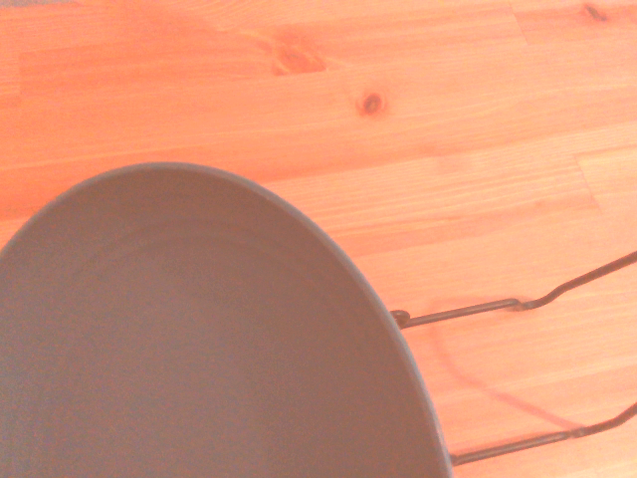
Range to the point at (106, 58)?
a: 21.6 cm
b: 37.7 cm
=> b
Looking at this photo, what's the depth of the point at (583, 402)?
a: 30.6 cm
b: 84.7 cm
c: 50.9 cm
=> a
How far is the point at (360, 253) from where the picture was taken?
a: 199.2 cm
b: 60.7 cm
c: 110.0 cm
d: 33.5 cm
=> d
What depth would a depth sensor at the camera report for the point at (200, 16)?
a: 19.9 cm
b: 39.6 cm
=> b
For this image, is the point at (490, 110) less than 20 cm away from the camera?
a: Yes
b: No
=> b
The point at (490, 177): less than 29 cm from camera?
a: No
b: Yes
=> a
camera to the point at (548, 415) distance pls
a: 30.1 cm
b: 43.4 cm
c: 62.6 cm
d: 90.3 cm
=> a
